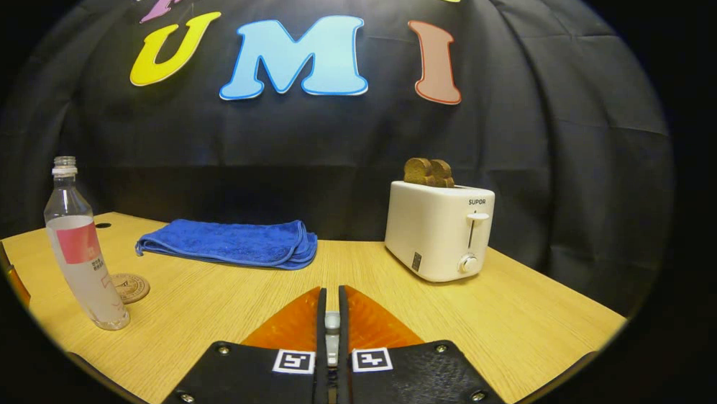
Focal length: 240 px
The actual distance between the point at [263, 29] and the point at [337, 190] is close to 54.8 cm.
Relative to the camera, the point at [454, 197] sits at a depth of 30.6 cm.
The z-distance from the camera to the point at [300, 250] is 39.8 cm.
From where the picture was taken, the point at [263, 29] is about 41.3 cm away.
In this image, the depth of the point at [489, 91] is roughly 53.9 cm.
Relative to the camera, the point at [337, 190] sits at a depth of 51.7 cm.
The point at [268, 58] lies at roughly 43.1 cm from the camera.
